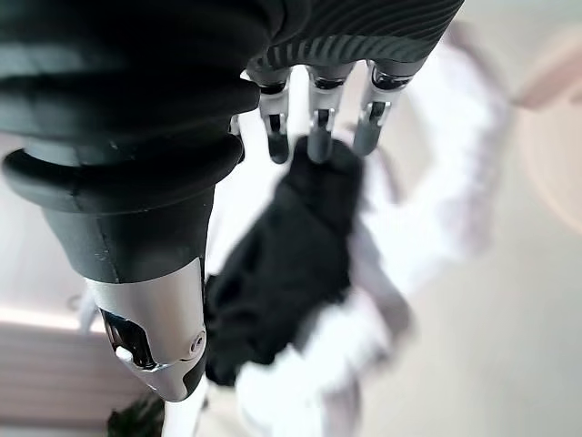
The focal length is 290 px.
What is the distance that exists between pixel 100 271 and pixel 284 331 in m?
0.272

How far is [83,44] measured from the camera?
0.140ft

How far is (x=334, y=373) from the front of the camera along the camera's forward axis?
0.955 ft

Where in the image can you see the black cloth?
(282,264)

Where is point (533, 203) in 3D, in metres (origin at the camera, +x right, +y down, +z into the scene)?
(0.190, -0.021, 0.215)

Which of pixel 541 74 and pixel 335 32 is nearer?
pixel 335 32

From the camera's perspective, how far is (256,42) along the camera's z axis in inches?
2.36

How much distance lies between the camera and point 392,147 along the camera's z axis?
12.81 inches

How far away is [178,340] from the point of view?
106 millimetres

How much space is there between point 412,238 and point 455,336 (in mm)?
87

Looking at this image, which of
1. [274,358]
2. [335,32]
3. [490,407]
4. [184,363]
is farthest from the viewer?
[274,358]

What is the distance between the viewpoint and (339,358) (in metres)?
0.284

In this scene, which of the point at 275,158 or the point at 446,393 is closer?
the point at 275,158

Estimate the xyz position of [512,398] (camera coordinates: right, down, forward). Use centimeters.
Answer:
(17.2, 12.3, 21.0)

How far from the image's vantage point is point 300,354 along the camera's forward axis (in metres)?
0.311

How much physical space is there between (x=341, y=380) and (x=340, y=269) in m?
0.112

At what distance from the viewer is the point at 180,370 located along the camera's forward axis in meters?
0.124

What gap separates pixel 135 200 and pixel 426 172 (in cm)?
28.1
